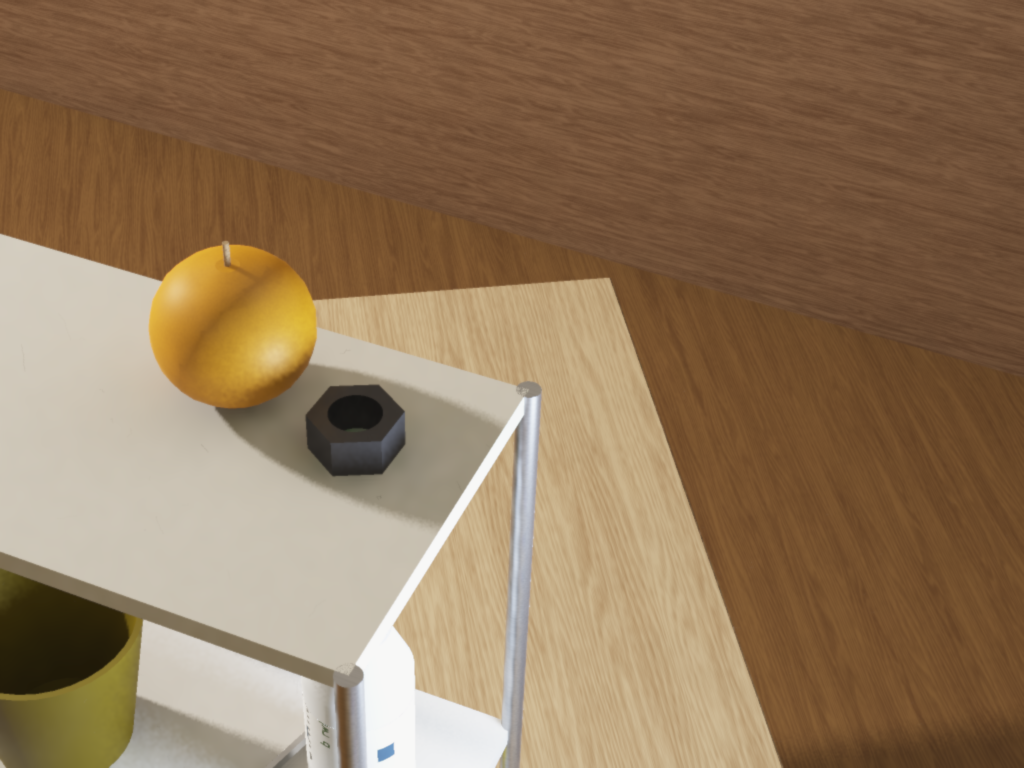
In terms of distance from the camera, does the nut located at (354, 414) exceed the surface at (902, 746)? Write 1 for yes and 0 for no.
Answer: 0
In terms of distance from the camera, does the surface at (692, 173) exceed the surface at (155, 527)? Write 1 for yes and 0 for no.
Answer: 1
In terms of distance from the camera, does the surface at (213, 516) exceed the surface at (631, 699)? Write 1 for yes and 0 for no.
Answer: 0
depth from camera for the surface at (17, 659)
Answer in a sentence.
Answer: In this image, the depth of the surface at (17, 659) is roughly 78.4cm.
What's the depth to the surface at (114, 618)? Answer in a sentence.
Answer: The distance from the camera to the surface at (114, 618) is 77.4cm.
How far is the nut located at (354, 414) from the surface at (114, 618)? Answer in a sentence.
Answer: distance from the nut located at (354, 414) to the surface at (114, 618) is roughly 21.3cm
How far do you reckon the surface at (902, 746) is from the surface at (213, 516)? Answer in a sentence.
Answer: Going straight from the surface at (902, 746) to the surface at (213, 516) covers 190.0cm.
